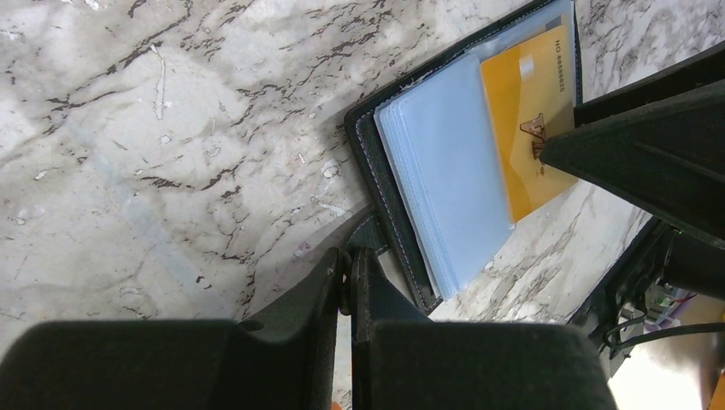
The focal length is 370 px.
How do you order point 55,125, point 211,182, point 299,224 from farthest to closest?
point 299,224, point 211,182, point 55,125

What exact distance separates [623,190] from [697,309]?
0.422m

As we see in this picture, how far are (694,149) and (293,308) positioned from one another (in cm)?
16.1

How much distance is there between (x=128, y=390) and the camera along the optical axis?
0.098 ft

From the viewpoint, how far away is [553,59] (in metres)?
0.177

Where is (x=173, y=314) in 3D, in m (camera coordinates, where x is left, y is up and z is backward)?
(0.064, -0.035, -0.122)

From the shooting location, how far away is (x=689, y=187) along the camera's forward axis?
14.8 centimetres

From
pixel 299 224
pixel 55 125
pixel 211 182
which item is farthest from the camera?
pixel 299 224

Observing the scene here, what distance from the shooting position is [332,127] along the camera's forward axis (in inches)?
5.50

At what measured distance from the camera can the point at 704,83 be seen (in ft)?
0.534

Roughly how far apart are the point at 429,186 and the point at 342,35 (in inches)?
2.63

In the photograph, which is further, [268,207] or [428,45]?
[428,45]

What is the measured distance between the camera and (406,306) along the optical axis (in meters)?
0.087

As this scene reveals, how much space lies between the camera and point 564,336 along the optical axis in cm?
3.4

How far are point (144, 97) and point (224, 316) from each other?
76 millimetres

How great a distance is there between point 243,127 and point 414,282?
0.096 meters

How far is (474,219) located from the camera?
0.569 feet

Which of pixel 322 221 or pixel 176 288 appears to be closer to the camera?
pixel 176 288

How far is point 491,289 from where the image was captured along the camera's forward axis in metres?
0.219

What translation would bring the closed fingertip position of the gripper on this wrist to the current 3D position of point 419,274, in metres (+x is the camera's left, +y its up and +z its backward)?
(-0.031, -0.010, -0.015)

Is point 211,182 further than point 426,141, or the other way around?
point 426,141

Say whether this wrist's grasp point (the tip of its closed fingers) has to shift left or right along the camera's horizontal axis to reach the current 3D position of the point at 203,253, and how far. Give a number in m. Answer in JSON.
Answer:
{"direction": "left", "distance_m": 0.047}

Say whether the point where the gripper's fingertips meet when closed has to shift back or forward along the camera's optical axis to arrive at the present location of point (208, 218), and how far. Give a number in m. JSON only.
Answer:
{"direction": "back", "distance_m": 0.027}

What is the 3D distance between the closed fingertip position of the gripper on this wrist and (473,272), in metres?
0.068

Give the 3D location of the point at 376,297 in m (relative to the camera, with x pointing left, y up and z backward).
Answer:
(-0.003, -0.022, -0.092)

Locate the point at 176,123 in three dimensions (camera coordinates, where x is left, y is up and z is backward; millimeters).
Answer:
(57, 26, -111)
